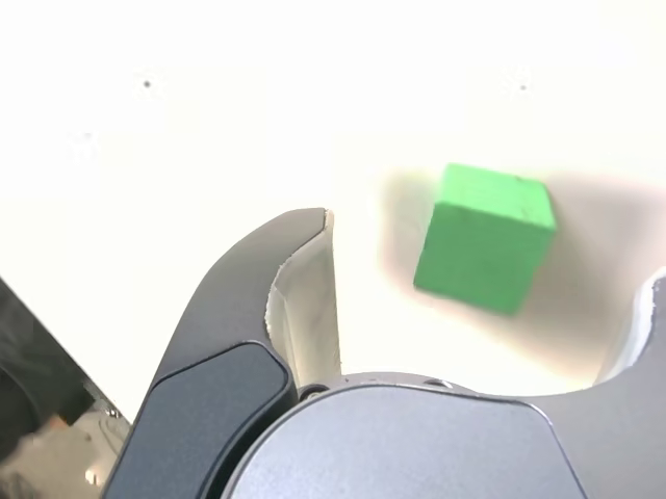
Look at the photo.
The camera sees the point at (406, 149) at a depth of 17.5 cm.
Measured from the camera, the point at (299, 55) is 17.0 cm away.
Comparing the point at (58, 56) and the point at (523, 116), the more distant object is the point at (58, 56).
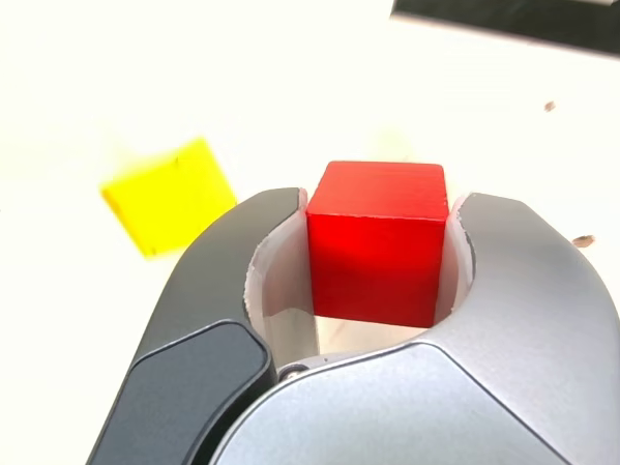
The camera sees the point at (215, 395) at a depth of 6.4 cm.
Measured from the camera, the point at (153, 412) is 6.2 cm away.
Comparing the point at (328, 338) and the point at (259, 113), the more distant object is the point at (328, 338).
